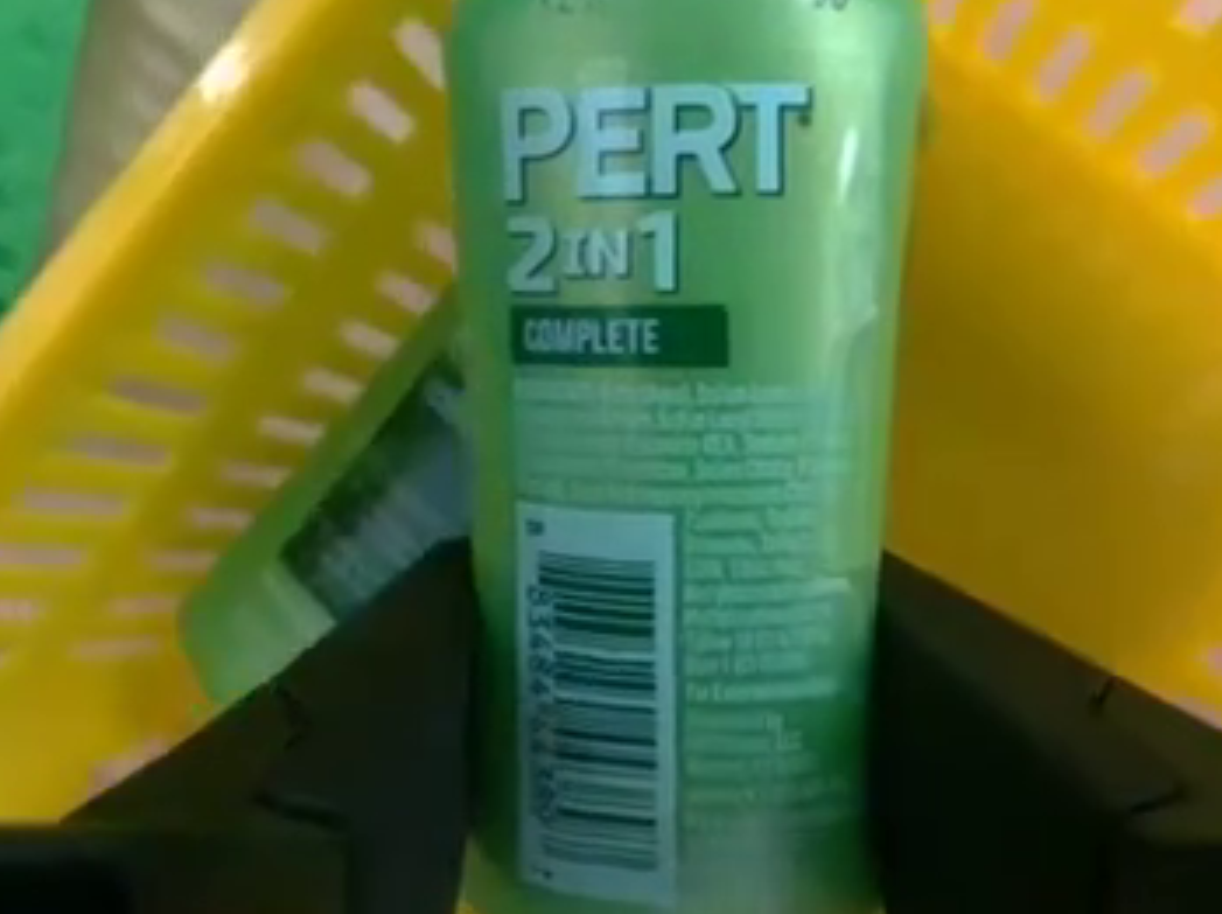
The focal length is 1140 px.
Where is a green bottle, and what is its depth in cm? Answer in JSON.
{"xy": [688, 50], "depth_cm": 7.1}
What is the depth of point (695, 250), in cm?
7.4
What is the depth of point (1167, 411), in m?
0.127
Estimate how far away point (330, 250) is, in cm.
11.6
